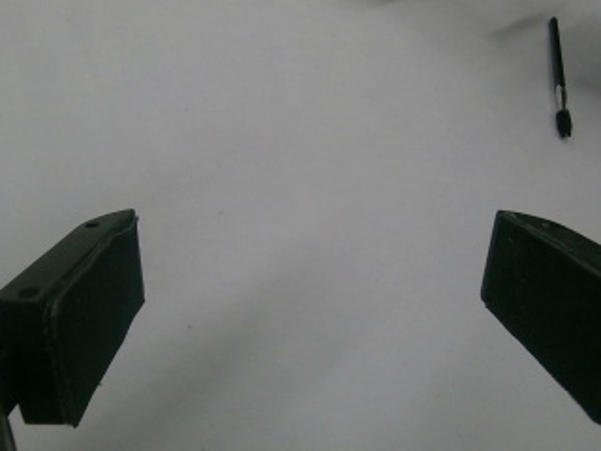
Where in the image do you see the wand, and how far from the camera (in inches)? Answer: (x=558, y=76), 12.6in
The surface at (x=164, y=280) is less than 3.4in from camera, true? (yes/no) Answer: No.
